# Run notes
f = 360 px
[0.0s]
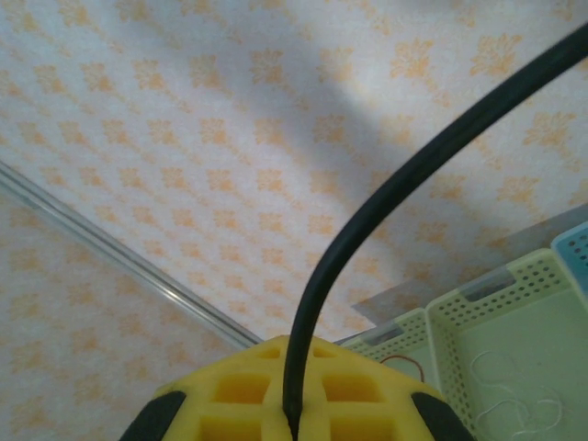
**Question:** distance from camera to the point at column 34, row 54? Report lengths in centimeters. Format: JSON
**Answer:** {"value_cm": 56.1}

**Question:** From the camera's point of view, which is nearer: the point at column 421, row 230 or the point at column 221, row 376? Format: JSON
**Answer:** {"value": "point at column 221, row 376"}

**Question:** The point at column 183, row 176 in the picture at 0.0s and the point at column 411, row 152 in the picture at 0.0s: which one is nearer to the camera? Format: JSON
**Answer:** {"value": "point at column 411, row 152 in the picture at 0.0s"}

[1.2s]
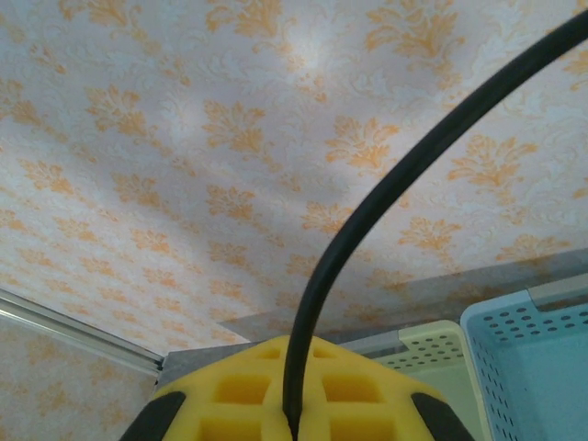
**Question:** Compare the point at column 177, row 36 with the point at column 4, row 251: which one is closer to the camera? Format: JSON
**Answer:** {"value": "point at column 177, row 36"}

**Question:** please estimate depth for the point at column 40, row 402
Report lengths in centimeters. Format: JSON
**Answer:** {"value_cm": 65.4}

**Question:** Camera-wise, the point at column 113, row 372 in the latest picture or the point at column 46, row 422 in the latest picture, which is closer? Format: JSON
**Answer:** {"value": "point at column 46, row 422 in the latest picture"}

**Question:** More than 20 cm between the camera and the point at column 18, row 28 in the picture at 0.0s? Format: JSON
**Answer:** {"value": true}

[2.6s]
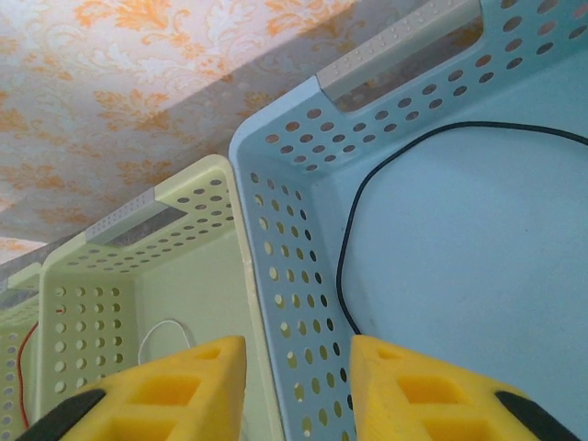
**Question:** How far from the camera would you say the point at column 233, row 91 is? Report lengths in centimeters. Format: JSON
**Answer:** {"value_cm": 23.9}

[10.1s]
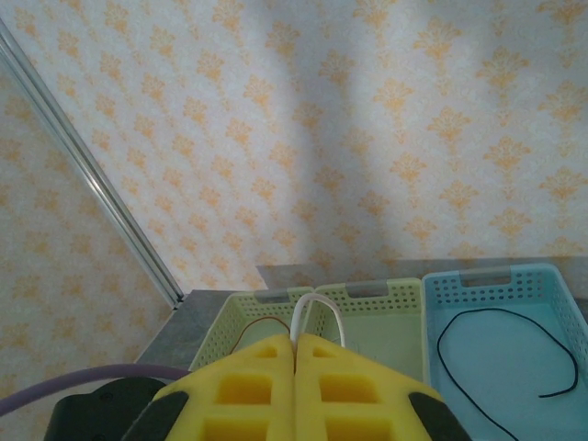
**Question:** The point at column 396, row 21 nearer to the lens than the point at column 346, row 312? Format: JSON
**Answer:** {"value": true}

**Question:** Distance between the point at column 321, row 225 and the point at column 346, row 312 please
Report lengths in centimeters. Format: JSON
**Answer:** {"value_cm": 18.5}

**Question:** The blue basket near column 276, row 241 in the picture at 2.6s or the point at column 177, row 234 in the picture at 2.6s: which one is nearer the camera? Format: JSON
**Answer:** {"value": "blue basket near column 276, row 241 in the picture at 2.6s"}

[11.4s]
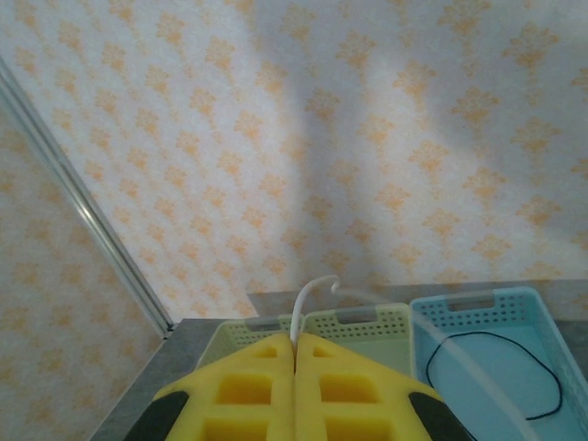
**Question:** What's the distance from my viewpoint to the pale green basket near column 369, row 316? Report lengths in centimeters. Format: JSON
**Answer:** {"value_cm": 69.2}

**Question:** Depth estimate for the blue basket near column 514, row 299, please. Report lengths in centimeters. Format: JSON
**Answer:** {"value_cm": 61.3}

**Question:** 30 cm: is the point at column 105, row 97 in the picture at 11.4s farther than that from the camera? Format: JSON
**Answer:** {"value": true}

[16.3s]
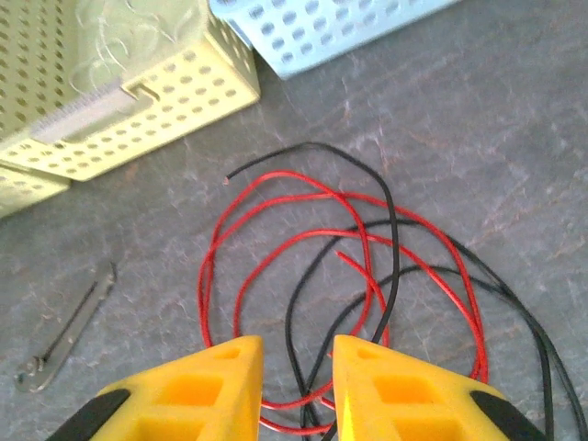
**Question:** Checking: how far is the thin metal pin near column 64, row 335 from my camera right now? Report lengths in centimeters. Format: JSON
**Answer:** {"value_cm": 29.9}

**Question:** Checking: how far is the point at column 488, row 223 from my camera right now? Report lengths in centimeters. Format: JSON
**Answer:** {"value_cm": 19.9}

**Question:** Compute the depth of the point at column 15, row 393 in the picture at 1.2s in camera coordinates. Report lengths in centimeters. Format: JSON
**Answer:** {"value_cm": 63.1}

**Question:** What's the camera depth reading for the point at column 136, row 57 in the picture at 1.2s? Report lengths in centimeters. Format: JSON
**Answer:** {"value_cm": 23.7}

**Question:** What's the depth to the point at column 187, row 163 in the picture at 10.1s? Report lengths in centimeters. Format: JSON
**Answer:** {"value_cm": 76.1}

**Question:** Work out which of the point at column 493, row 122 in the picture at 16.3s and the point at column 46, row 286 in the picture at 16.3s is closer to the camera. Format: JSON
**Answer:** {"value": "point at column 493, row 122 in the picture at 16.3s"}

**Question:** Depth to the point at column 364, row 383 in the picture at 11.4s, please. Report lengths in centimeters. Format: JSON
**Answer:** {"value_cm": 7.0}

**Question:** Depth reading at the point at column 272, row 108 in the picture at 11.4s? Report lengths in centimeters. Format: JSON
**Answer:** {"value_cm": 60.8}

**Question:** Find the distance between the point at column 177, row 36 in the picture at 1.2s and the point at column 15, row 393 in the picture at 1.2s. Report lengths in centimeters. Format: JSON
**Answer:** {"value_cm": 72.6}

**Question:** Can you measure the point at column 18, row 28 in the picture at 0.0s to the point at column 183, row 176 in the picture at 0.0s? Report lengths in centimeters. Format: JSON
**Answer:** {"value_cm": 32.1}

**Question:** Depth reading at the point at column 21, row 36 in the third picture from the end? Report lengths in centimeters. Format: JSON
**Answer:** {"value_cm": 71.9}

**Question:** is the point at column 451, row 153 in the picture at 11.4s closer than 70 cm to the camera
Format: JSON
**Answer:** {"value": true}

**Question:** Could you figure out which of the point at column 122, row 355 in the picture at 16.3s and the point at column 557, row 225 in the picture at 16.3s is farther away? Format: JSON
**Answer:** {"value": "point at column 122, row 355 in the picture at 16.3s"}

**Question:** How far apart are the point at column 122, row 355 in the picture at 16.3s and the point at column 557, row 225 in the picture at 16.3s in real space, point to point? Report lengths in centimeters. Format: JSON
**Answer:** {"value_cm": 30.3}

